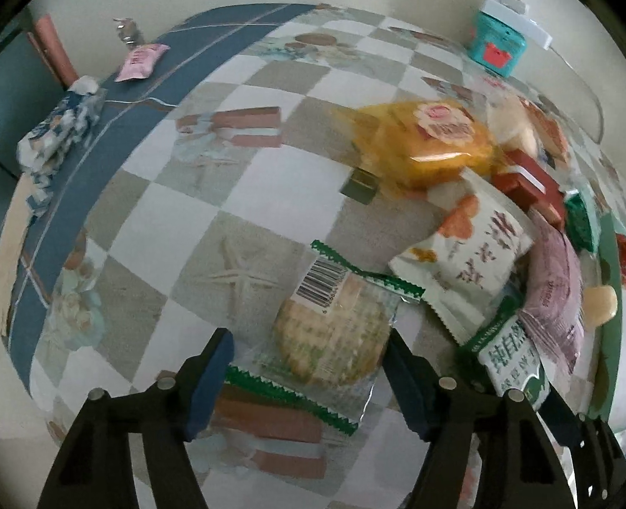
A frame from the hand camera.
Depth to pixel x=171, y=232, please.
roughly 14.3 cm
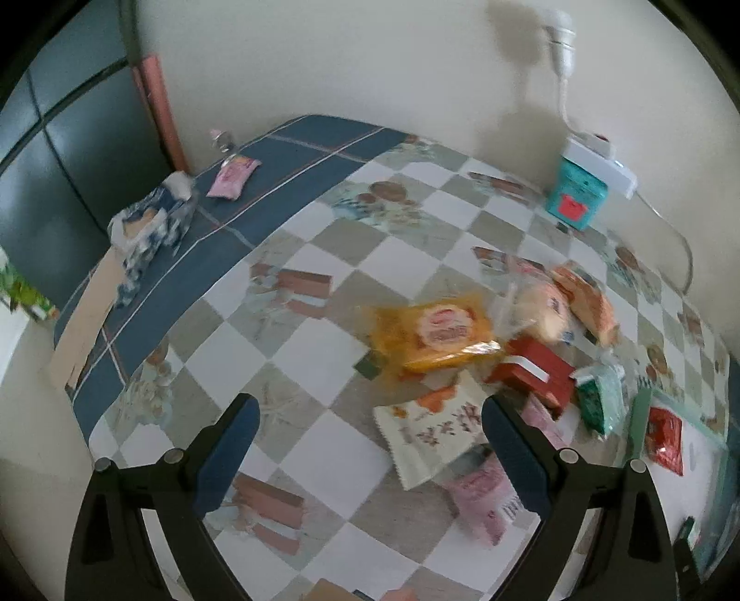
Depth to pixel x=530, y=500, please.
roughly 6.2 cm
